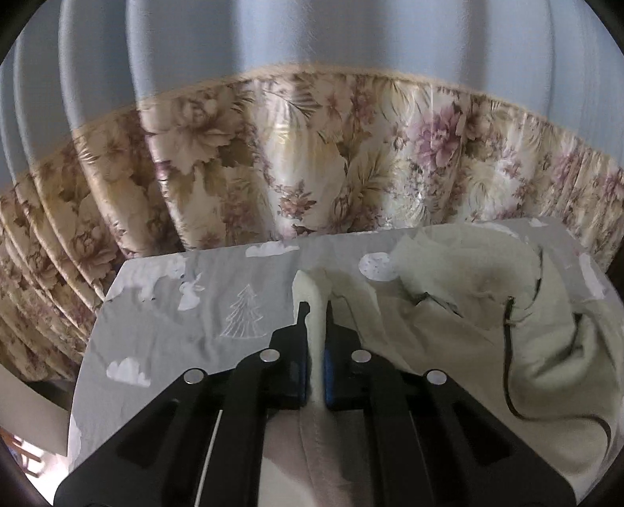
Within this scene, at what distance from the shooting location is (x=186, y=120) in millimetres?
271

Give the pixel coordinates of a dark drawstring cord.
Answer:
[508,351]

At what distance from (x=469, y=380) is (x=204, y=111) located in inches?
18.39

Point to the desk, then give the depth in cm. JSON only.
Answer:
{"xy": [155, 312], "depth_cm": 27.6}

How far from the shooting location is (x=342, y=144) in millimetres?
337

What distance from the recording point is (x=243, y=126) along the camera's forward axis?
0.346 m

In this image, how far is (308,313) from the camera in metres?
0.109

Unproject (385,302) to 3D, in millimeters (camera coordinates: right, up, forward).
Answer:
(83, -56, 262)

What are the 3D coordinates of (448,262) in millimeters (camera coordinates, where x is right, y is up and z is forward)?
(153, -10, 244)

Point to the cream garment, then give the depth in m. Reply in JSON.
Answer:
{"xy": [451, 319], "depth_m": 0.211}

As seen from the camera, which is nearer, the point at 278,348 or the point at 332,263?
the point at 278,348

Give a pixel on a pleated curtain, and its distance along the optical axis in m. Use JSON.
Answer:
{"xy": [313, 153], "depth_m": 0.298}

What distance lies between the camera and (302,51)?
0.675ft

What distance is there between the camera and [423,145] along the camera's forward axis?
35.7 centimetres

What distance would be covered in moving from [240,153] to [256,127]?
0.081 m

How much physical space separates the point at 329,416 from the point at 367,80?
16.24 inches

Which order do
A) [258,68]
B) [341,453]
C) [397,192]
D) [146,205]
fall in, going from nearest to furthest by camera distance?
[341,453]
[258,68]
[146,205]
[397,192]

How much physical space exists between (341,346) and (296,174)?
0.266 metres

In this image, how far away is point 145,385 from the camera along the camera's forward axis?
0.199 meters

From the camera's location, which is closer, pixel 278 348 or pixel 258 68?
pixel 278 348

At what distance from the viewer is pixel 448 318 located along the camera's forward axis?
0.698 ft
